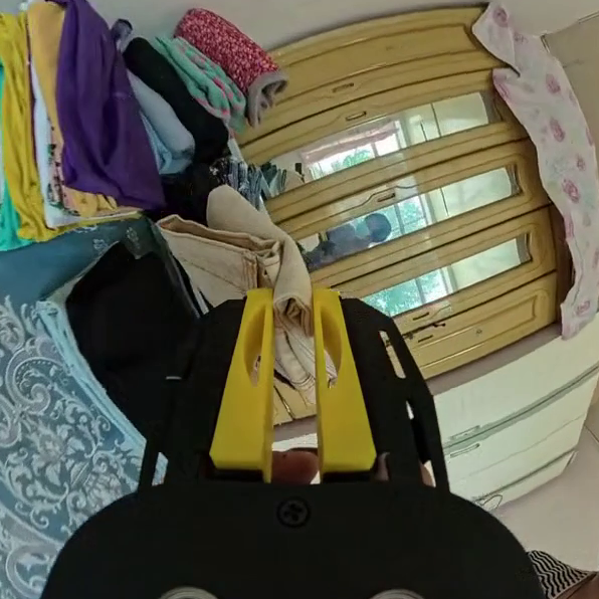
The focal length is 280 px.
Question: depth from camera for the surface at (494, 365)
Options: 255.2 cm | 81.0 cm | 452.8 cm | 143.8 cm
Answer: 143.8 cm

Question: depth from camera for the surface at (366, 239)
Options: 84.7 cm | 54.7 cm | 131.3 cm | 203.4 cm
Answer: 131.3 cm

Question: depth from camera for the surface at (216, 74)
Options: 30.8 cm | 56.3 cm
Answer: 56.3 cm

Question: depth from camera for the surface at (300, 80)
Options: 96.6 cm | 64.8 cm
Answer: 96.6 cm

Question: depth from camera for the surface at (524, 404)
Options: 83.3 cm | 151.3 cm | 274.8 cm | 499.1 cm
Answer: 151.3 cm

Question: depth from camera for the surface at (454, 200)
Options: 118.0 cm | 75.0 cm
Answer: 118.0 cm

